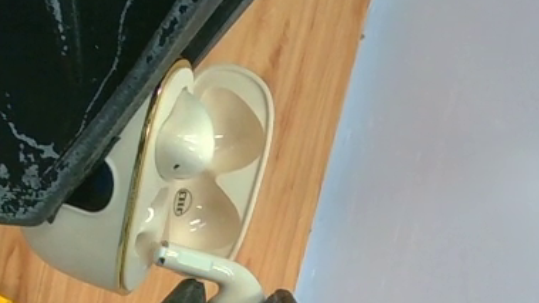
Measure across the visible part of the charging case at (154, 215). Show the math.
True size ≈ 5.8 cm
Edge pixels: (91, 284), (269, 90)
Size in the image = √((269 − 91)² + (284 − 90)²) = 263 px
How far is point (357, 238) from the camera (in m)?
0.650
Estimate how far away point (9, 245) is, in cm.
36.8
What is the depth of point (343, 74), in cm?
63.3
